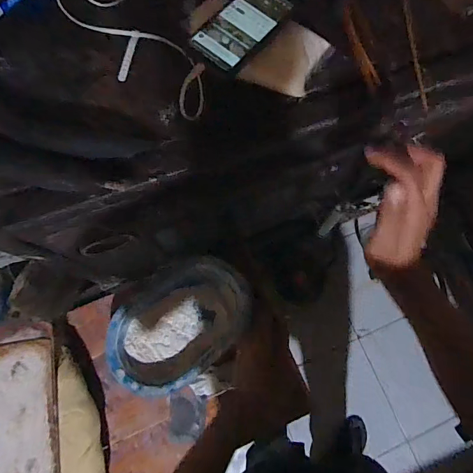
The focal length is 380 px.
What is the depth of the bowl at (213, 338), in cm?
89.7
